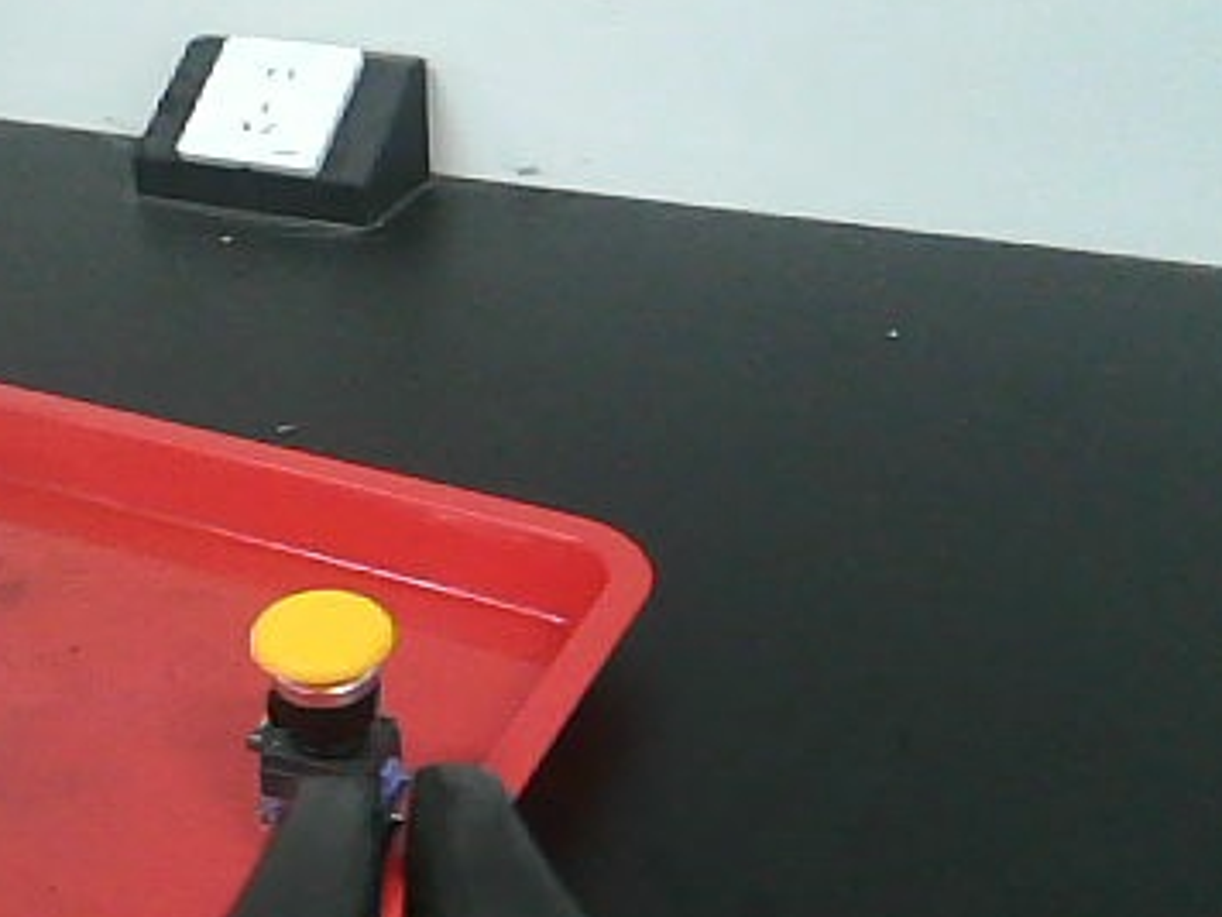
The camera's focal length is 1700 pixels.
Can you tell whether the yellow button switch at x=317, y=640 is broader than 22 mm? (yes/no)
yes
